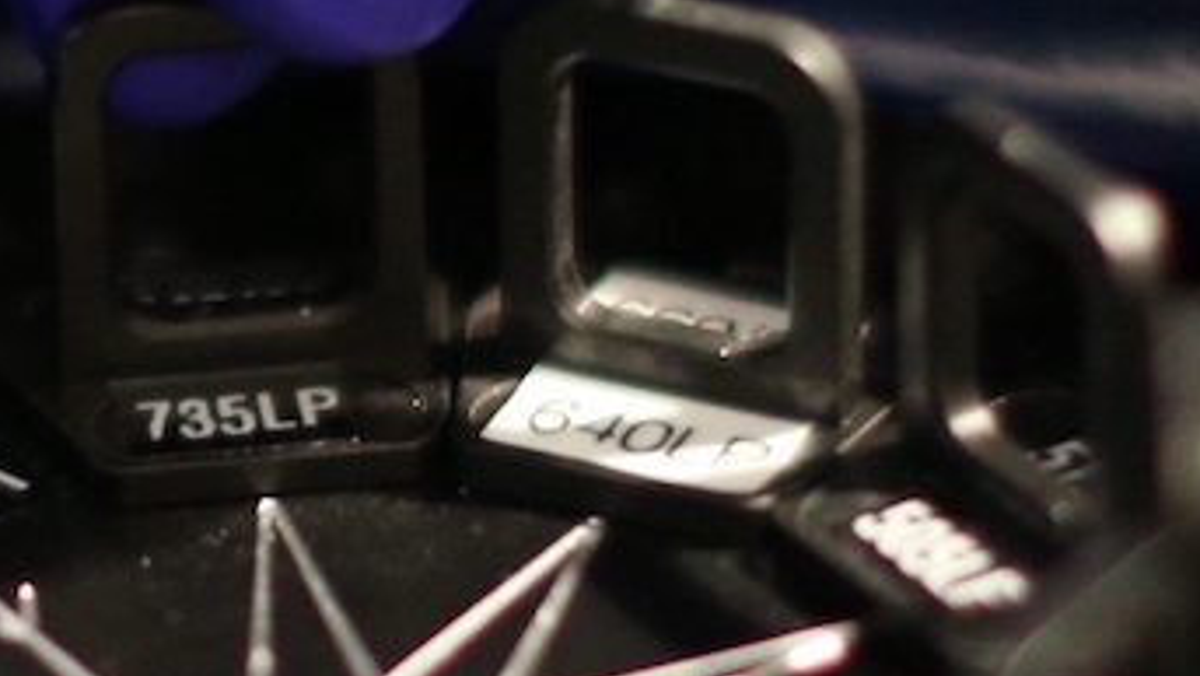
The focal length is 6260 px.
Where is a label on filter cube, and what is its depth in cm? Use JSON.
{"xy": [648, 432], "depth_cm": 36.5}
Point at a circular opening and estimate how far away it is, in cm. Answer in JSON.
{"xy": [355, 464], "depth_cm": 36.5}
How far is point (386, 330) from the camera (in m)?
0.374
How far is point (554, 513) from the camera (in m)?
0.363
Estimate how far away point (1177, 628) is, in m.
0.323
